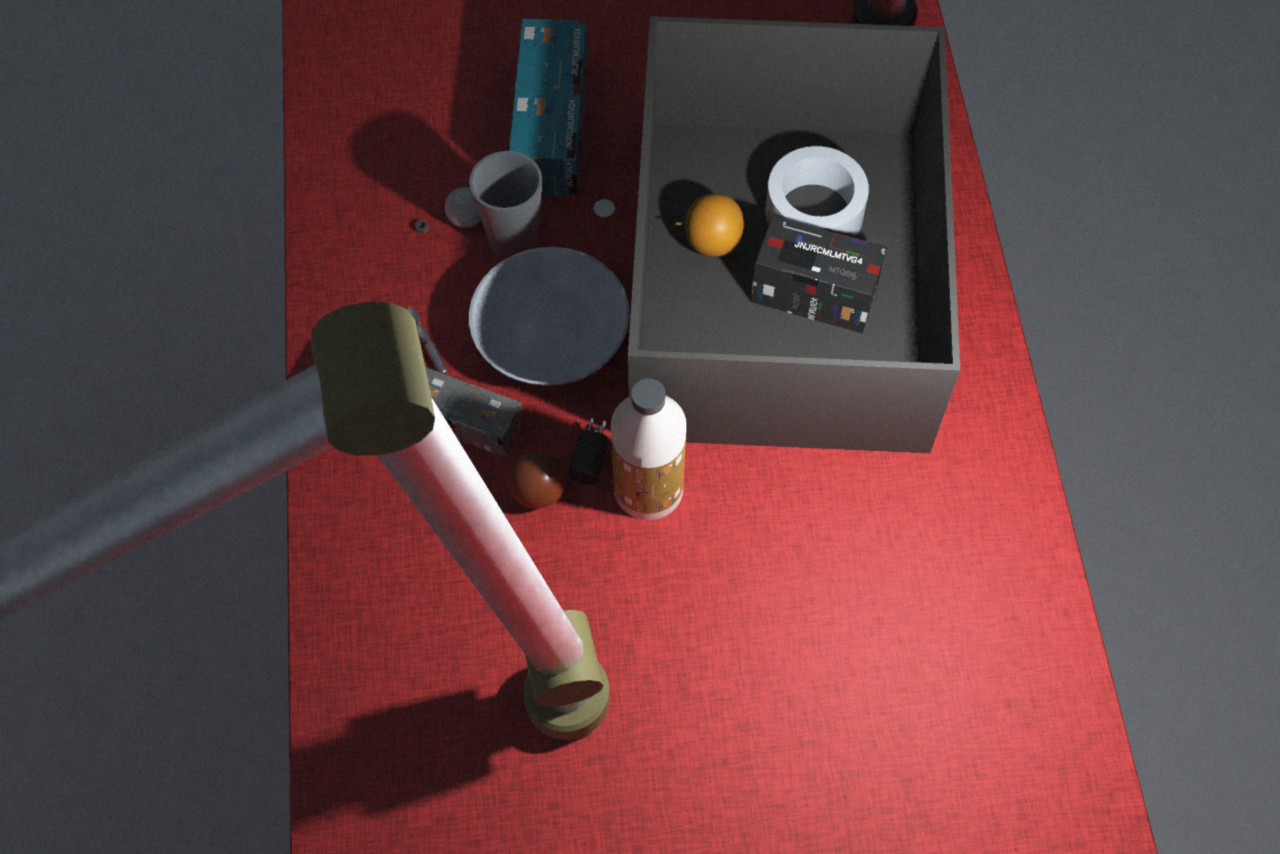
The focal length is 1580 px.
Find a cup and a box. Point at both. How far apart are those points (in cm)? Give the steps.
Cup: at (507, 190), depth ≈ 165.9 cm
Box: at (817, 274), depth ≈ 157.8 cm
Gap across the image ≈ 33.1 cm
Depth gap = 165.9 − 157.8 = 8.1 cm
Straight-line distance = √(gap across the image² + depth gap²) = √(33.1² + 8.1²) = 34.1 cm
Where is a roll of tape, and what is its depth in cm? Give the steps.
Position in the image: (822, 173)
Opposite edges: (769, 182), (867, 196)
Span in pixels = √((867 − 769)² + (196 − 182)²) = 99 px
Actual span ≈ 10.4 cm
Distance from the camera = focal length × actual span ÷ span in pixels = 1580 × 10.4 ÷ 99 = 166.0 cm
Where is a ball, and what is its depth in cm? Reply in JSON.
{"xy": [462, 208], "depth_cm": 166.6}
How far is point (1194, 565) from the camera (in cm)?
242.5
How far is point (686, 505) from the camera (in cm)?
154.9
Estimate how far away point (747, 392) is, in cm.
148.1
